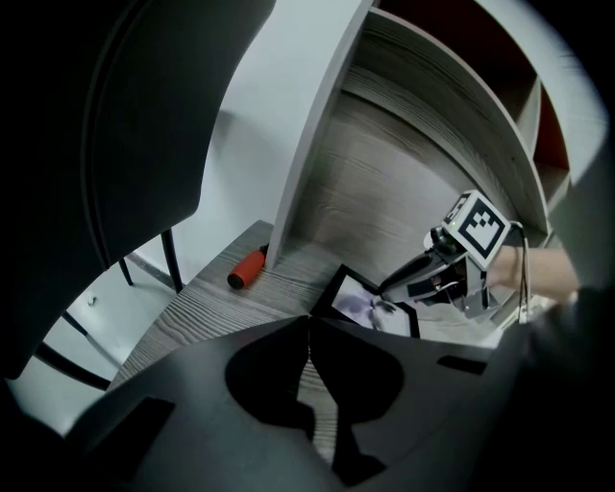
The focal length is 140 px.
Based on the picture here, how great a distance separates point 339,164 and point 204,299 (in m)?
0.304

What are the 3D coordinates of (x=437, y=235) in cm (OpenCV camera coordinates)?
(20.7, -1.6, 18.6)

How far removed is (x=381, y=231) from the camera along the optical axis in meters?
0.304

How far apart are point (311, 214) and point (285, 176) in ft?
0.311

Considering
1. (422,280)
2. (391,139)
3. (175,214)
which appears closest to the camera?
(422,280)

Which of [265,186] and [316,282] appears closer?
[316,282]

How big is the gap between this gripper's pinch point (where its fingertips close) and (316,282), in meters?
0.124

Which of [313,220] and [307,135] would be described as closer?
[307,135]

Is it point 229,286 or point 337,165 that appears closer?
point 229,286

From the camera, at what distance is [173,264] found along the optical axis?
288 millimetres

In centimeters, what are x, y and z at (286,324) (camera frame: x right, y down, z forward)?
(-1.3, 4.9, 8.4)

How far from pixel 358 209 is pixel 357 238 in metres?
0.066

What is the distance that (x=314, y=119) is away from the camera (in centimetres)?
13.4

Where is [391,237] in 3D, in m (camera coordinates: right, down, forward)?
(0.193, -0.019, 0.309)

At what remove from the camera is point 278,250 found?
22.0 cm

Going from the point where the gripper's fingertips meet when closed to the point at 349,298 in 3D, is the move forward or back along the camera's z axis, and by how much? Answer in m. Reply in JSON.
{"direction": "forward", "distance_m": 0.102}

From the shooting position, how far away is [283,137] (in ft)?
0.796

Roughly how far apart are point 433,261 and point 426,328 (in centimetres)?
15.4

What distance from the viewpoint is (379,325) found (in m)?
0.181

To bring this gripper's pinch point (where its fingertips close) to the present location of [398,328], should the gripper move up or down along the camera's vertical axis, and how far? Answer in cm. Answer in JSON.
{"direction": "down", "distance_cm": 7.7}

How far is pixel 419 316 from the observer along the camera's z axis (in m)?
0.241

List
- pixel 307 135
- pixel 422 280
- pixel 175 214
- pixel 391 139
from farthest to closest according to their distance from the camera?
pixel 391 139 → pixel 175 214 → pixel 422 280 → pixel 307 135

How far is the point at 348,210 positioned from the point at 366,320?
0.681ft

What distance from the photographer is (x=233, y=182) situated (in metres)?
0.283

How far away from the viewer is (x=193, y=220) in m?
0.323

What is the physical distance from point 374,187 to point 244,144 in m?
0.281

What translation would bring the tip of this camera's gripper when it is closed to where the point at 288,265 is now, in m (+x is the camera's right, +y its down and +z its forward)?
(-0.041, -0.019, 0.139)
